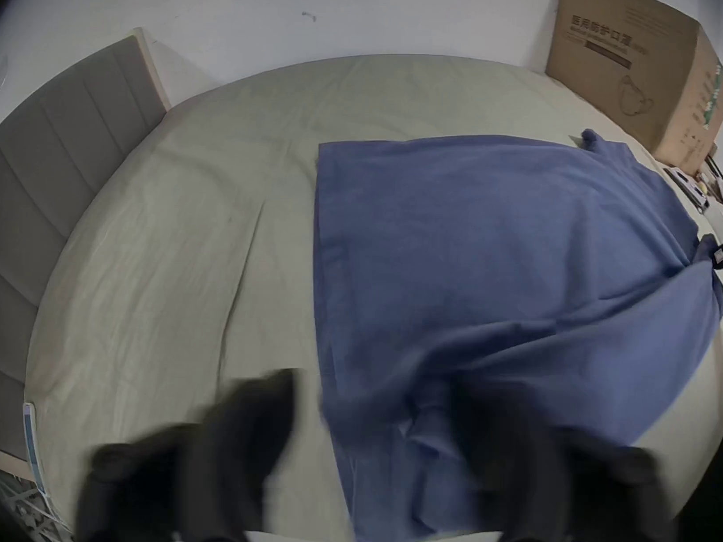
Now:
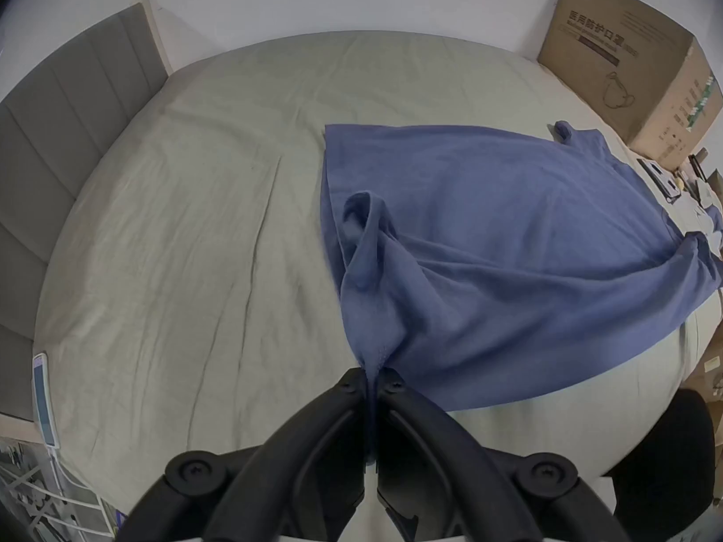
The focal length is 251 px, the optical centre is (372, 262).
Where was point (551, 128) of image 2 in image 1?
[575, 138]
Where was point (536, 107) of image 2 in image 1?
[553, 115]
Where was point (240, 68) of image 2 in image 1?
[233, 101]
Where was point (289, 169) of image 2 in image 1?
[273, 216]
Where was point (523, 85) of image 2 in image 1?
[538, 98]
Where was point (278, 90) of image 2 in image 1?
[269, 121]
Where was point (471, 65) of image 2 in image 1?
[481, 81]
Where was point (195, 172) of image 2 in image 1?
[171, 221]
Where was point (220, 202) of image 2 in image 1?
[192, 261]
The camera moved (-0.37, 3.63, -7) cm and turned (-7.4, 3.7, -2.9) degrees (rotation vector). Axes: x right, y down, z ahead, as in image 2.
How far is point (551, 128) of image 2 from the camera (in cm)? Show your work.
Same point in image 1: (575, 138)
Lens distortion: too large to triangulate
Depth by eye ≈ 37.2 cm
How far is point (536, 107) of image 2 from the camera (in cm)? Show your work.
Same point in image 1: (553, 115)
Lens distortion: too large to triangulate
Depth by eye ≈ 41.1 cm
